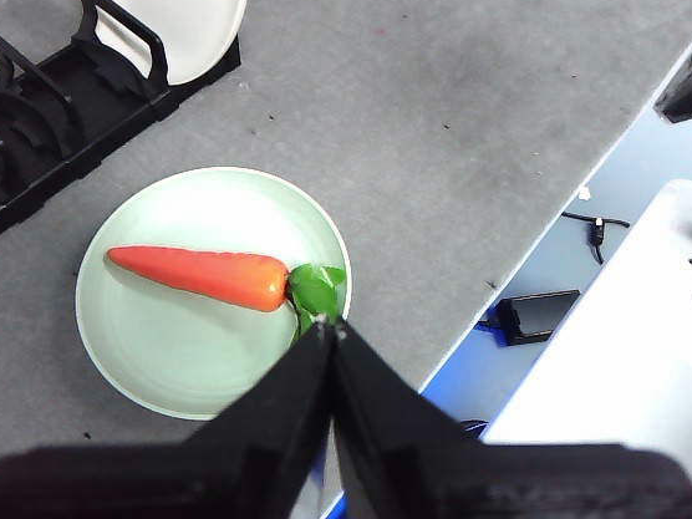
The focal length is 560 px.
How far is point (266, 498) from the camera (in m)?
0.066
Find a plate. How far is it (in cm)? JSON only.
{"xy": [181, 351], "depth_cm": 41.0}
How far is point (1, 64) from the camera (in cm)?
48.2
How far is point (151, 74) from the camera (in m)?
0.494
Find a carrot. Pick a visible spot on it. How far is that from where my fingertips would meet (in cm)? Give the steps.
Where the fingertips would meet: pixel (329, 335), depth ≈ 13.3 cm
Carrot: pixel (239, 279), depth ≈ 40.6 cm
Ahead = object depth - fingertip depth = 40.6 - 13.3 = 27.3 cm
Right of the fingertips ≈ -6.5 cm
Down from the fingertips ≈ 1.5 cm
Distance = sqrt(ahead^2 + right^2 + down^2) = sqrt(27.3^2 + (-6.5)^2 + 1.5^2) = 28.1 cm
